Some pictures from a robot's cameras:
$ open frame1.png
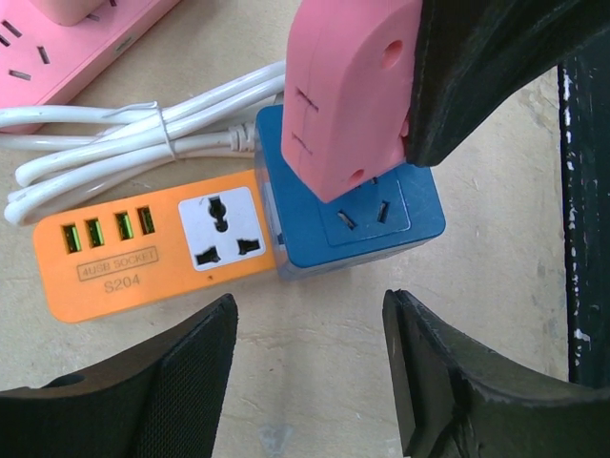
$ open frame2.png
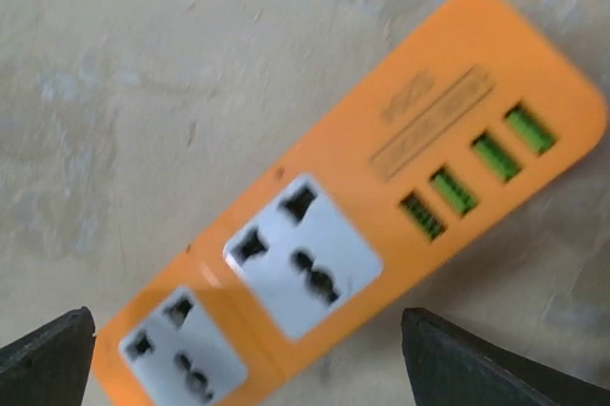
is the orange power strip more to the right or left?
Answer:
right
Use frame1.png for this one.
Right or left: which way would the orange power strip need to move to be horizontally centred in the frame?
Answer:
right
